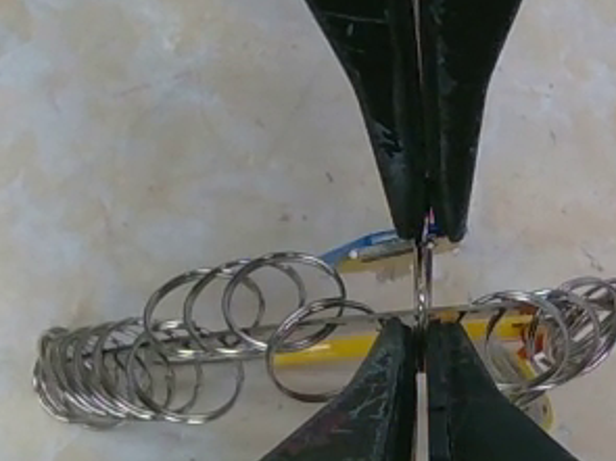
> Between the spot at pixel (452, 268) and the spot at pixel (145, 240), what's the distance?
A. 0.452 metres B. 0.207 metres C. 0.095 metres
C.
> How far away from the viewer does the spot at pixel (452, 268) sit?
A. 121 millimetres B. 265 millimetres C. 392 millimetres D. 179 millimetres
B.
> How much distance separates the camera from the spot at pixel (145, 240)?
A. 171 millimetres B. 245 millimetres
B.
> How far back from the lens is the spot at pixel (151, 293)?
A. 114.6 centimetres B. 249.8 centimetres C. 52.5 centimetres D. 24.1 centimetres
D.
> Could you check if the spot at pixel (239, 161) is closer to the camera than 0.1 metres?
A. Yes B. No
B.
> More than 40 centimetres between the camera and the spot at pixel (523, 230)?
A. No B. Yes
A.
